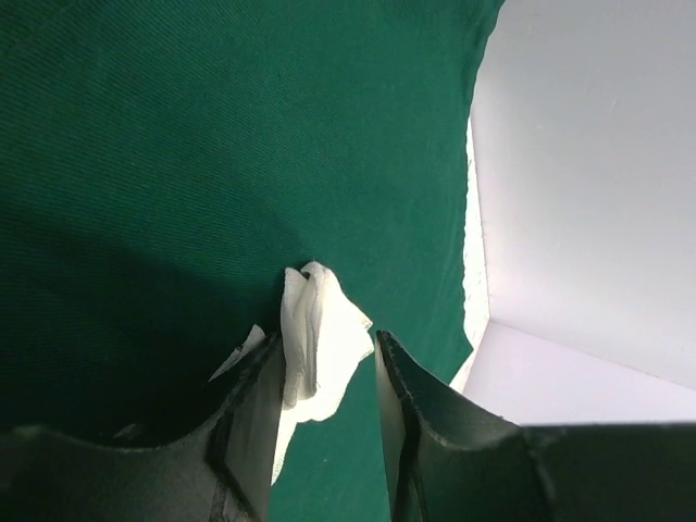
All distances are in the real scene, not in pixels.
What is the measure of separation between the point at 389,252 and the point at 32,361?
16.3 centimetres

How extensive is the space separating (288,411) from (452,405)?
92 mm

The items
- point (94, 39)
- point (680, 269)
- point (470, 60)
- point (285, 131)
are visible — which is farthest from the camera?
point (680, 269)

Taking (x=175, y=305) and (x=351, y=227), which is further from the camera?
(x=351, y=227)

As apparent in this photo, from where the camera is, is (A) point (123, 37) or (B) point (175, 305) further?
(B) point (175, 305)

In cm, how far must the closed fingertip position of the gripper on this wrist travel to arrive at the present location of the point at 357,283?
4.8

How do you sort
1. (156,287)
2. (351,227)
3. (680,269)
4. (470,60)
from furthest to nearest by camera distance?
(680,269) → (470,60) → (351,227) → (156,287)

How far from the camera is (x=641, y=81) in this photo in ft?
0.724

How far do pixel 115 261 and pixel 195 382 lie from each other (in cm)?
4.6

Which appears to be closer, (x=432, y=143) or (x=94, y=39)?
(x=94, y=39)

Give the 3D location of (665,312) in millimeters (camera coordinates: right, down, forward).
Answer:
(377, 59, 510)

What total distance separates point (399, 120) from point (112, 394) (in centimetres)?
14.2

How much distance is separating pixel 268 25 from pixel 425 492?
10.2 cm

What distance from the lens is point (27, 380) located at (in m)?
0.075

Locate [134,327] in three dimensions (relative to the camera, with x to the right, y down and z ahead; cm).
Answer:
(-4.8, 1.4, 9.2)

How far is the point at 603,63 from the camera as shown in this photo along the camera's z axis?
220 mm

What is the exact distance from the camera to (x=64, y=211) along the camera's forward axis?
0.072 m

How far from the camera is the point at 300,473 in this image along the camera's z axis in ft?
0.683

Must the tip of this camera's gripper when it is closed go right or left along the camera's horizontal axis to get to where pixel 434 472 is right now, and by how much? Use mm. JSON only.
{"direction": "right", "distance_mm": 18}

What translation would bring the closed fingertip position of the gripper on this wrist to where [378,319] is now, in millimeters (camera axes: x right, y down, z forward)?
(21, 6, 87)

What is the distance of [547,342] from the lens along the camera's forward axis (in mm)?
979

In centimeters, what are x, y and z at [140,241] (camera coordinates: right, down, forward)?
(-4.4, -0.5, 8.7)

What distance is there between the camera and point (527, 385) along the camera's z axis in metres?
0.969

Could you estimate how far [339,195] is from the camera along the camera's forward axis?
155 mm

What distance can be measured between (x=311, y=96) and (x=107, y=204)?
0.066 m

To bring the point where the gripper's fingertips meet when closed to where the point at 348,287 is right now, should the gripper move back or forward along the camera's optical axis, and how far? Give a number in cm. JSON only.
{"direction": "forward", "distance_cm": 3.7}

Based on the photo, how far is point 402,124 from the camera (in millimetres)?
181
